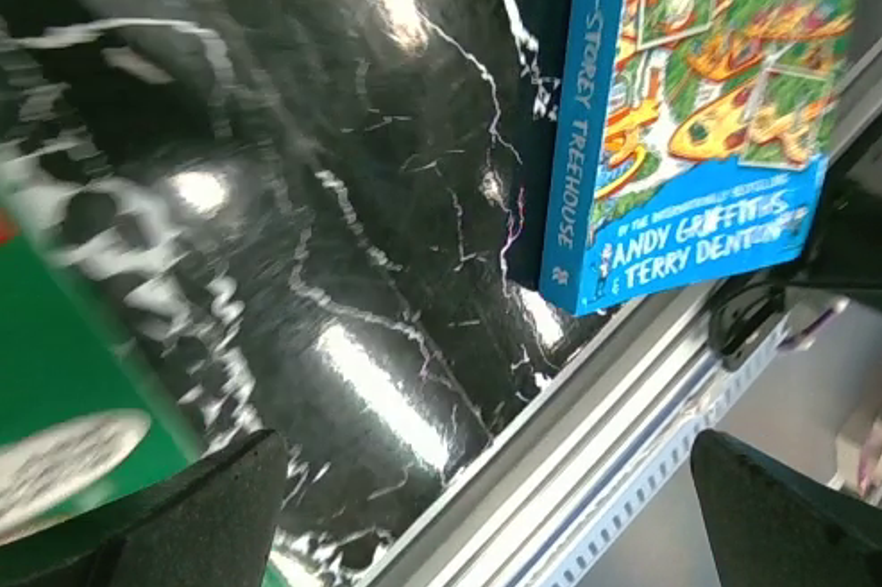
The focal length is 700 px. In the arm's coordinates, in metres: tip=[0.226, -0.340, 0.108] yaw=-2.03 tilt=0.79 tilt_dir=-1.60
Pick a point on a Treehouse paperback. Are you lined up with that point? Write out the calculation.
Treehouse paperback: at (709, 29)
Spot straight below the gripper: (293, 302)
Gap right in the image: about 0.149 m
Gap up in the image: about 0.066 m
Image right, in the arm's axes = (cos(yaw), sin(yaw)) = (cos(-2.03), sin(-2.03)) = (-0.443, -0.896)
Image up, in the arm's axes = (-sin(yaw), cos(yaw)) = (0.896, -0.443)
Move = gap right * image right + gap up * image up = 0.149 * (-0.443, -0.896) + 0.066 * (0.896, -0.443) = (-0.007, -0.163) m
New position = tip + move = (0.226, -0.340) + (-0.007, -0.163) = (0.219, -0.503) m
Length of the move = sqrt((-0.007)^2 + (-0.163)^2) = 0.163 m
Lined up (within 0.02 m)? 0.163 >= 0.02, so no
